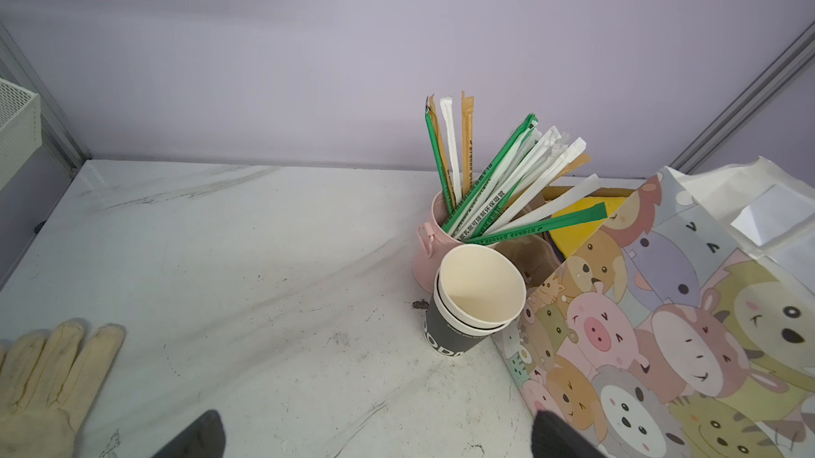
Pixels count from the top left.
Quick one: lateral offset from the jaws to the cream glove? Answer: Left 35.2 cm.
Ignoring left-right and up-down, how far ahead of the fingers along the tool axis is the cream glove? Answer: 14.8 cm.
